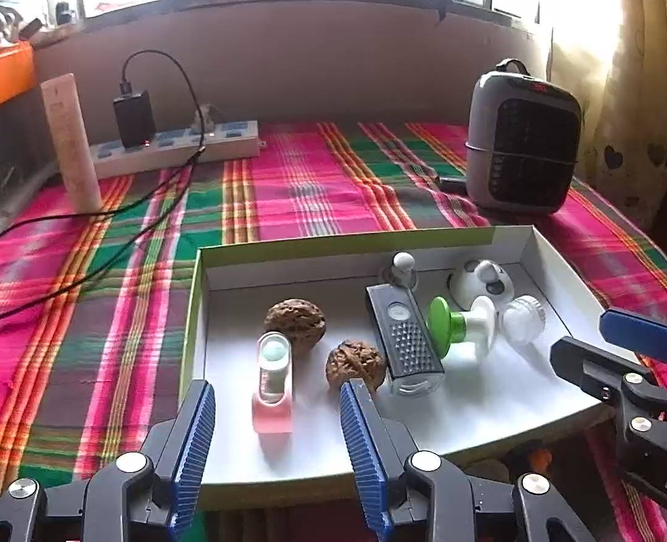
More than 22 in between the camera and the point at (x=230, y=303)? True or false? False
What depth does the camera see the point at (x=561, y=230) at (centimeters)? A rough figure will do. 33 cm
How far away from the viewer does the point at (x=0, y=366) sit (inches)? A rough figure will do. 7 in
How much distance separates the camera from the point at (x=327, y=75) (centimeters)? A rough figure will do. 54 cm
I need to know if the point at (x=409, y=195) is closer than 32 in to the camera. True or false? True
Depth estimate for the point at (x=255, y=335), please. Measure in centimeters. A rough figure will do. 21 cm
